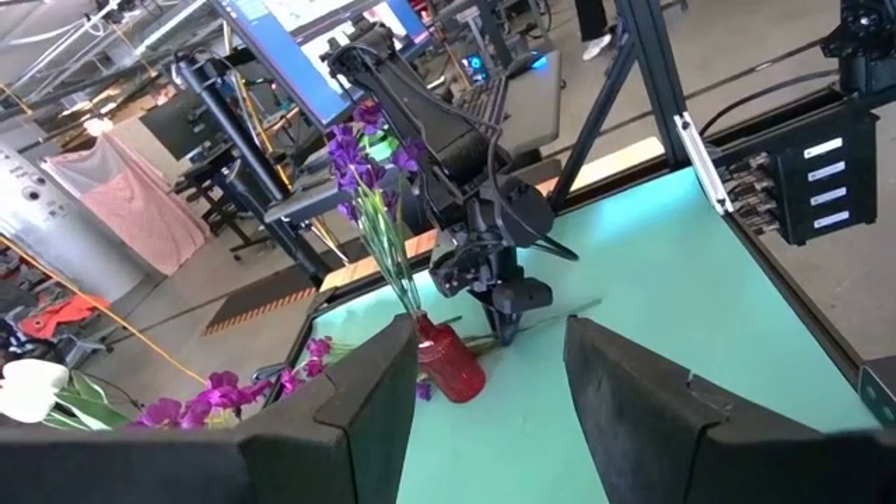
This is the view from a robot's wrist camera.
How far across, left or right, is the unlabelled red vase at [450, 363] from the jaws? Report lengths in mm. 14 mm left
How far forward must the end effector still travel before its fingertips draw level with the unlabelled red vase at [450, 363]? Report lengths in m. 0.362 m
